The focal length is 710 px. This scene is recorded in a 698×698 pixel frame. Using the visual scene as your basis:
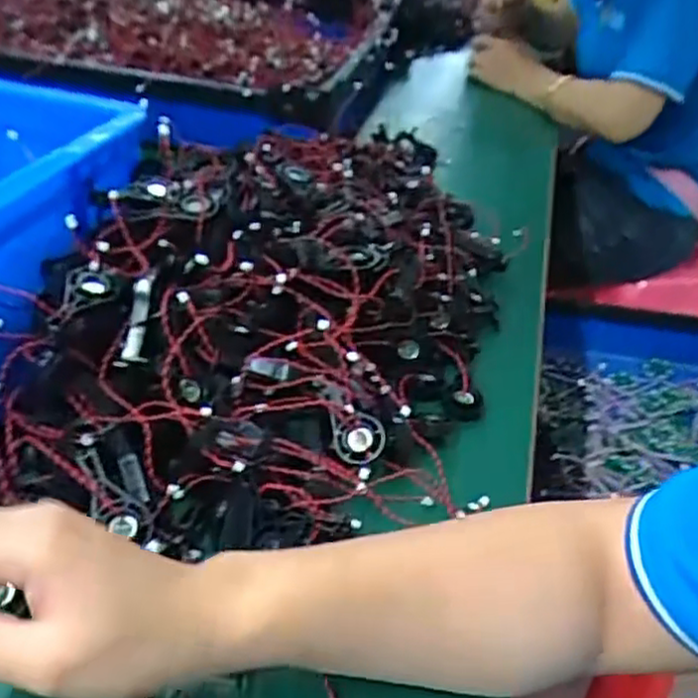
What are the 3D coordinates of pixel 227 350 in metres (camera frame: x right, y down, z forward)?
(-0.073, 0.001, 0.426)

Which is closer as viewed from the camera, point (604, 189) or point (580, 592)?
point (580, 592)

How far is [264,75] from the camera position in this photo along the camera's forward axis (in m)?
0.850

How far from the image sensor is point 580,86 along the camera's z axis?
1023 mm

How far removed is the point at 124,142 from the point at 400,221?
0.213 meters

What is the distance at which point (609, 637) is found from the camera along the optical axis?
12.78 inches

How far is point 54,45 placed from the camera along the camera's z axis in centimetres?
81.1

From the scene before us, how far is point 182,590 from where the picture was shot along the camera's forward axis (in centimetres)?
25.6

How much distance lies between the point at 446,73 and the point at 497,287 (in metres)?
0.677

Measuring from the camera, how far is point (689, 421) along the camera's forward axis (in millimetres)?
868

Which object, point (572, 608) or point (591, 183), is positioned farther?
point (591, 183)

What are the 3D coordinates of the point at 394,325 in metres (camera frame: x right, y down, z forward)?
(0.032, -0.016, 0.499)

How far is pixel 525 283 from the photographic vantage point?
641mm

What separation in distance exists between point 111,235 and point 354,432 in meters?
0.194

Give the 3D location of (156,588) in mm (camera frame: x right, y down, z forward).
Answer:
(-68, 85, 251)

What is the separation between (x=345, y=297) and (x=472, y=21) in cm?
125.8

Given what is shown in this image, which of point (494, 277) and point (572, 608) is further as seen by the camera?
point (494, 277)

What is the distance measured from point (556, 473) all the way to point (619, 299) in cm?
59.1

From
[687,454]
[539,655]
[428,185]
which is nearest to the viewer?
[539,655]

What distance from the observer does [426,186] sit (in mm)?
700

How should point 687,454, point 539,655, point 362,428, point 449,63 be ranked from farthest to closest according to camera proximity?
1. point 449,63
2. point 687,454
3. point 362,428
4. point 539,655

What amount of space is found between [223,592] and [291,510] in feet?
0.402

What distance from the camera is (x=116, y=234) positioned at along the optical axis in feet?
1.438
